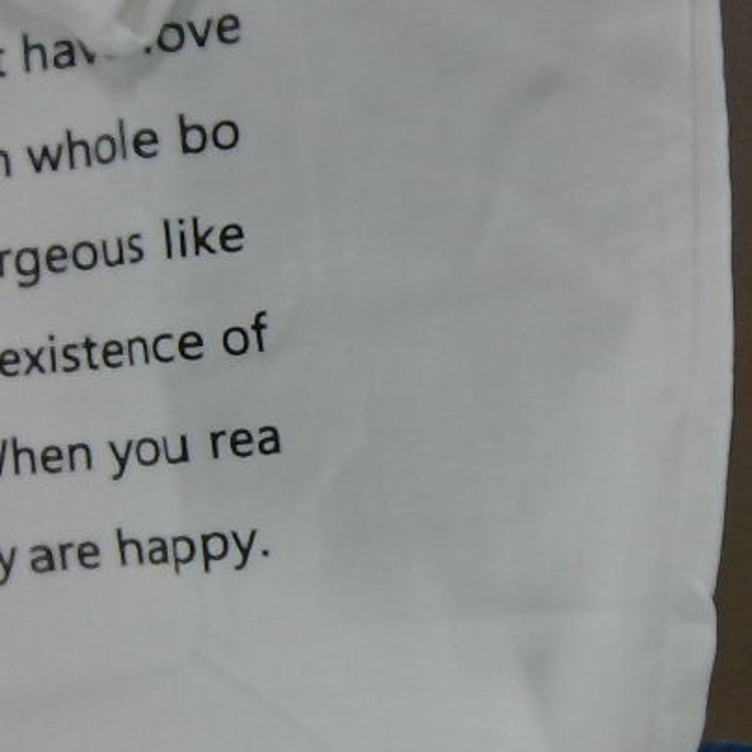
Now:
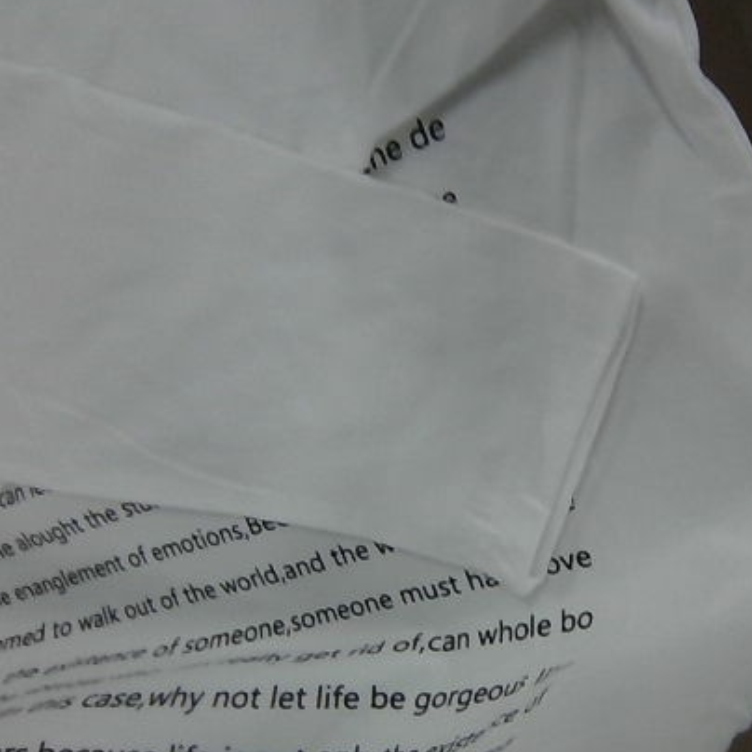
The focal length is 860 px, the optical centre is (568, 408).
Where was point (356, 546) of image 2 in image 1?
out of view
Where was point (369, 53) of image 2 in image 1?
out of view
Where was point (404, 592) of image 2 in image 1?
out of view
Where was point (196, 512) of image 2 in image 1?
out of view
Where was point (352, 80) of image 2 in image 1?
out of view
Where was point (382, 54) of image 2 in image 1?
out of view
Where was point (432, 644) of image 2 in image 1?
out of view
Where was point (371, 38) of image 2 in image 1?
out of view
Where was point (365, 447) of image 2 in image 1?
out of view
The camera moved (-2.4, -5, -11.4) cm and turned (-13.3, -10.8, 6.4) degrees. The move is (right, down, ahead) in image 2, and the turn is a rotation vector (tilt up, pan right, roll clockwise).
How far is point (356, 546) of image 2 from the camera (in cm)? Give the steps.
In image 1: out of view, so can't triangulate
Depth by eye ≈ 29.2 cm
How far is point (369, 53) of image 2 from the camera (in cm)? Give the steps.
In image 1: out of view, so can't triangulate
Depth by eye ≈ 28.5 cm
